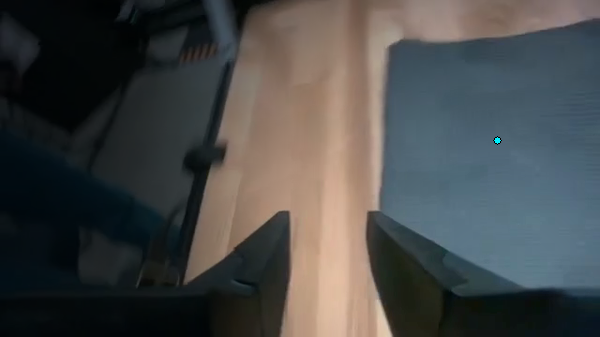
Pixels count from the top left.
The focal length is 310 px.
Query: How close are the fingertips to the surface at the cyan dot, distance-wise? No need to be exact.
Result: 20 centimeters.
